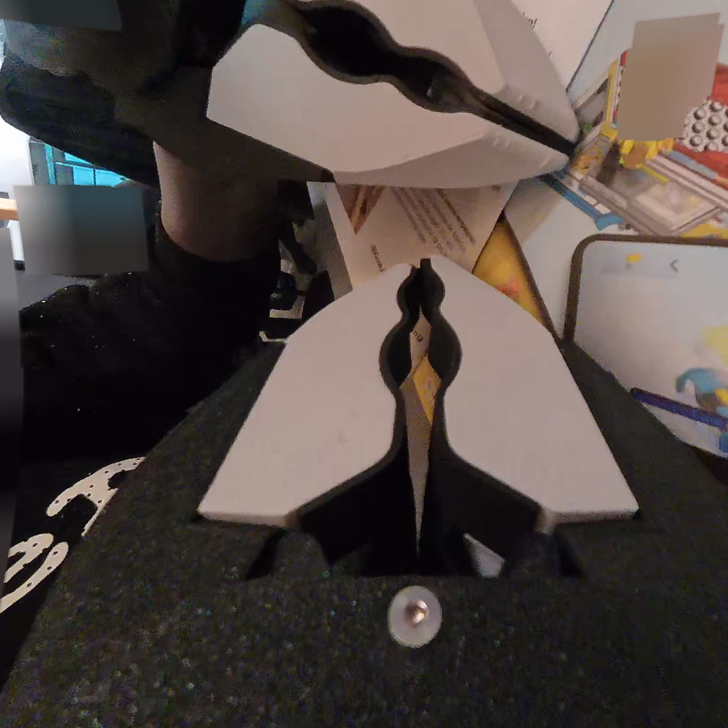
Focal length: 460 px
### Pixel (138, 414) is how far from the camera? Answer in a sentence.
Measured from the camera, pixel (138, 414) is 0.335 metres away.

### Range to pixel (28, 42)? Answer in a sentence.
The range from the camera to pixel (28, 42) is 0.747 metres.

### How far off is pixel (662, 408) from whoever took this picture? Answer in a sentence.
Pixel (662, 408) lies at roughly 0.081 metres from the camera.

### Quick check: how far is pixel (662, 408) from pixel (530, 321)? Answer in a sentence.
The straight-line distance between pixel (662, 408) and pixel (530, 321) is 0.030 metres.

